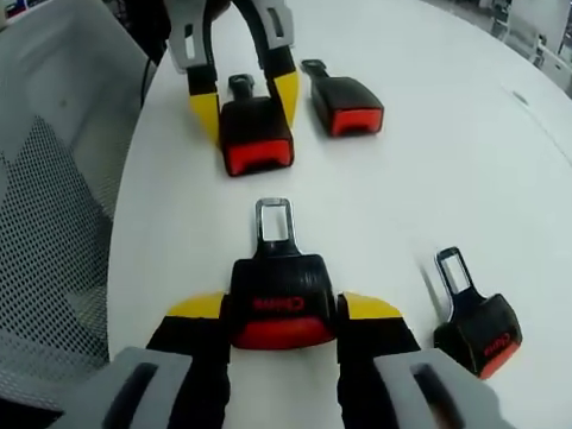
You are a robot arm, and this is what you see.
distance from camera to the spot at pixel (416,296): 0.135 m
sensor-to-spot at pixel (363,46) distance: 0.327 m
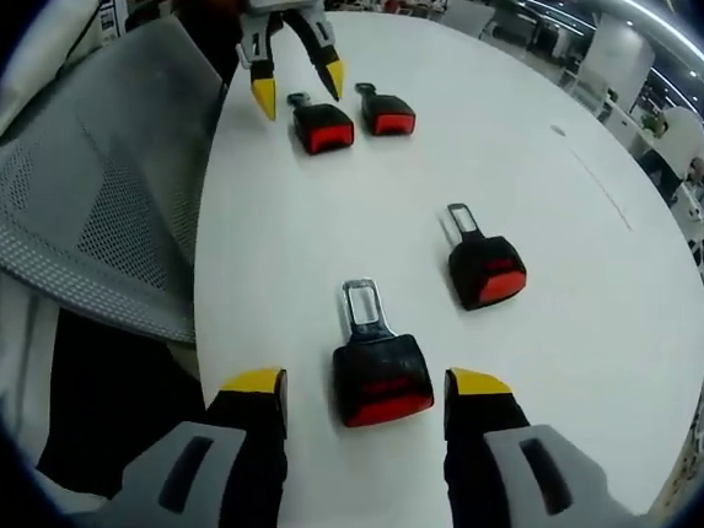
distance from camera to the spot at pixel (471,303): 0.168 m
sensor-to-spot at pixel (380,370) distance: 0.129 m
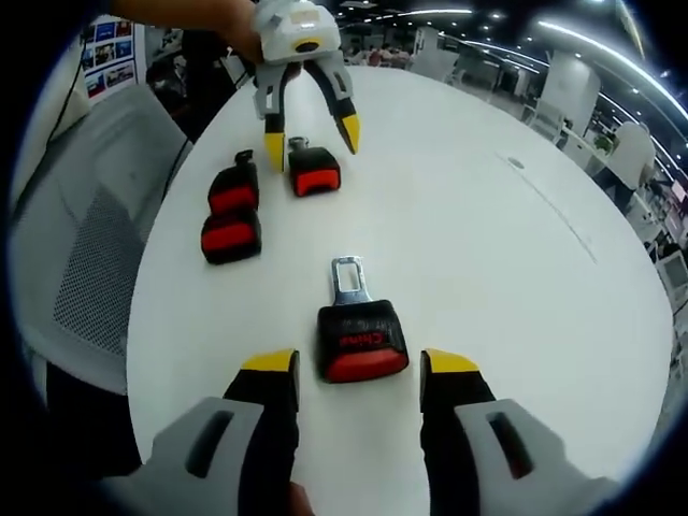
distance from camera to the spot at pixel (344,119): 0.232 m
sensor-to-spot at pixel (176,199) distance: 0.235 m
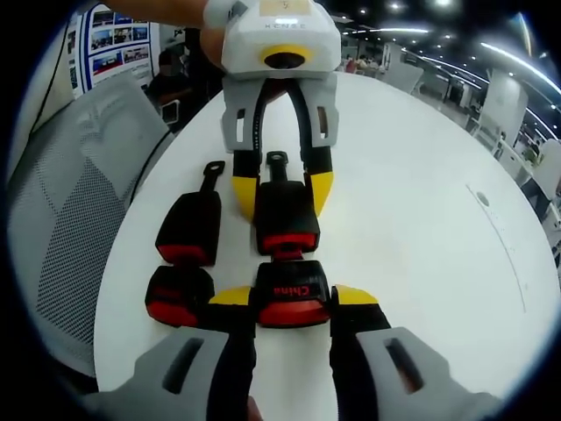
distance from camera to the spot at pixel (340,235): 0.174 m
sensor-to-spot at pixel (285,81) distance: 0.121 m
